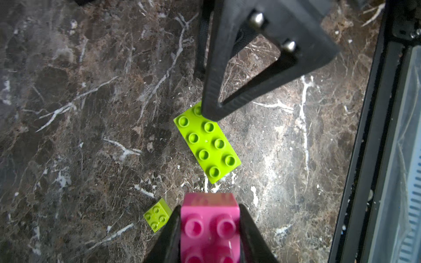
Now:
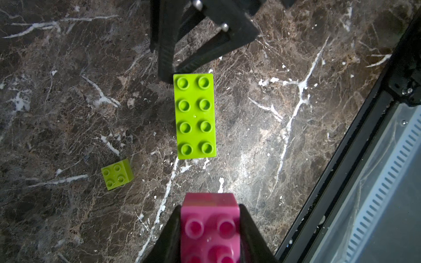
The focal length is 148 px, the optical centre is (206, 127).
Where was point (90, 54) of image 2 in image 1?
[105, 118]
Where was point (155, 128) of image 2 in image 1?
[178, 161]
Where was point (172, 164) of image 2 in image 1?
[202, 189]
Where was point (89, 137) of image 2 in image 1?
[124, 189]
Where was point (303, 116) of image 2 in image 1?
[313, 99]
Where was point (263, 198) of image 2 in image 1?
[300, 193]
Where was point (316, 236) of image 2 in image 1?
[369, 214]
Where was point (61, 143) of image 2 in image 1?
[103, 202]
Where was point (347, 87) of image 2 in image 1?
[349, 53]
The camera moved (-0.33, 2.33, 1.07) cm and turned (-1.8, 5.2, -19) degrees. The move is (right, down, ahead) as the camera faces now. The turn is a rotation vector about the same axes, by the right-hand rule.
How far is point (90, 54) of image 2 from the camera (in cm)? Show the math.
Same point in image 1: (105, 118)
Lens distortion: small, but non-square pixels can throw off triangulation
Estimated depth ≈ 23.2 cm
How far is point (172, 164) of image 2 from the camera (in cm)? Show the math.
Same point in image 1: (202, 189)
Lens distortion: small, but non-square pixels can throw off triangulation
Estimated depth ≈ 23.8 cm
